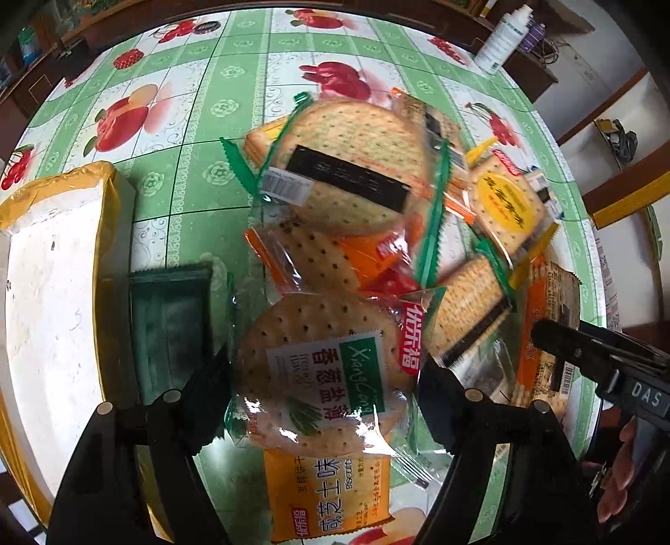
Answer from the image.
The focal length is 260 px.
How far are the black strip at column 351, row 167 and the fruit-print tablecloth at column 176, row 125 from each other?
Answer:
Straight line: 14.8cm.
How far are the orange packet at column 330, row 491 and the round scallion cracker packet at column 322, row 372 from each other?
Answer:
Straight line: 7.7cm.
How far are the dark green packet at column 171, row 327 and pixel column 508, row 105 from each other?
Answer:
Straight line: 46.5cm.
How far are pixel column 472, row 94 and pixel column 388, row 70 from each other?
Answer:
Straight line: 12.2cm.
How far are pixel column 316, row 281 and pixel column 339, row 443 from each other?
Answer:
Straight line: 7.4cm.
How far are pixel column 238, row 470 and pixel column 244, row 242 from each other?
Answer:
Straight line: 13.3cm.
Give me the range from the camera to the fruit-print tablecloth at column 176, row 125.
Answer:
I'd estimate 15.0cm.
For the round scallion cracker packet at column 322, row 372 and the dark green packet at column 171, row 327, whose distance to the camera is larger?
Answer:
It's the dark green packet.
